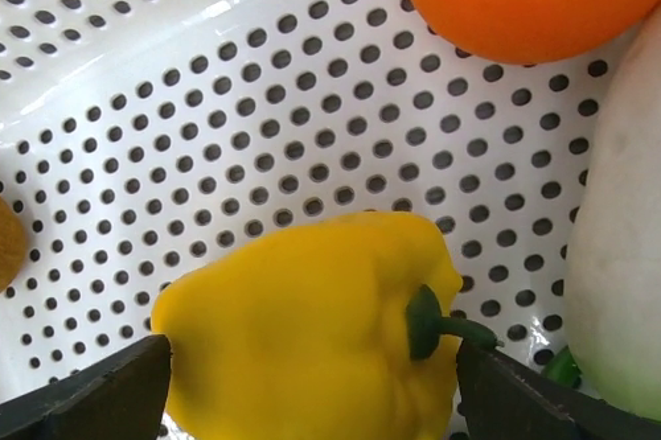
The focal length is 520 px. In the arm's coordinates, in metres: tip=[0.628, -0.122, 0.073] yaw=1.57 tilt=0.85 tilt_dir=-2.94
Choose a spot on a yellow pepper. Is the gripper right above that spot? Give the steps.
Yellow pepper: pixel (296, 341)
Where the gripper would land: (310, 351)
Error right in the image ≈ 0.001 m
Error up in the image ≈ 0.005 m
Image right, in the arm's axes = (cos(yaw), sin(yaw)) = (cos(1.57), sin(1.57)) = (0.001, 1.000)
Image up, in the arm's axes = (-sin(yaw), cos(yaw)) = (-1.000, 0.001)
Move = error right × image right + error up × image up = 0.001 × (0.001, 1.000) + 0.005 × (-1.000, 0.001) = (-0.005, 0.001) m
Target = tip + move = (0.628, -0.122) + (-0.005, 0.001) = (0.623, -0.121) m
Distance to move = √((-0.005)² + 0.001²) = 0.005 m
Lined up (within 0.02 m)? 0.005 < 0.02, so yes
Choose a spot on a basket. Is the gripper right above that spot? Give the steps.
Basket: pixel (161, 118)
Where the gripper would land: (310, 351)
Error right in the image ≈ -0.068 m
Error up in the image ≈ 0.080 m
Image right, in the arm's axes = (cos(yaw), sin(yaw)) = (cos(1.57), sin(1.57)) = (0.001, 1.000)
Image up, in the arm's axes = (-sin(yaw), cos(yaw)) = (-1.000, 0.001)
Move = error right × image right + error up × image up = -0.068 × (0.001, 1.000) + 0.080 × (-1.000, 0.001) = (-0.080, -0.068) m
Target = tip + move = (0.628, -0.122) + (-0.080, -0.068) = (0.548, -0.190) m
Distance to move = √((-0.080)² + (-0.068)²) = 0.105 m
Lined up (within 0.02 m)? 0.105 ≥ 0.02, so no
